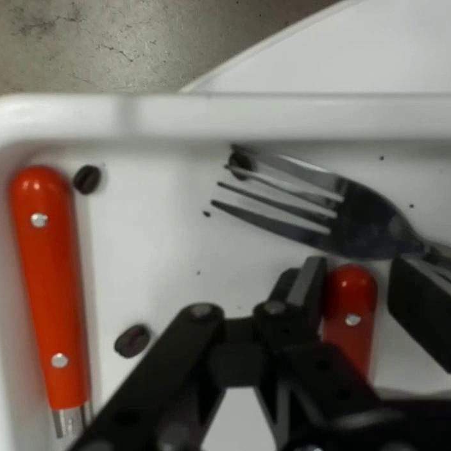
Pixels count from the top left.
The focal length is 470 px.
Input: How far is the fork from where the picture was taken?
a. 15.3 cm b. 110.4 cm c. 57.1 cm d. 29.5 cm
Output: a
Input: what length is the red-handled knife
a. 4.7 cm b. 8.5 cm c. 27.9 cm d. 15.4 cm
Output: b
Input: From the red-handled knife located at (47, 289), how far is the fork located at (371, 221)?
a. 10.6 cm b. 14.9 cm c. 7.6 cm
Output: a
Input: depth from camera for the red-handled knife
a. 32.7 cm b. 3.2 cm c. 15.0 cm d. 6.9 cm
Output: c
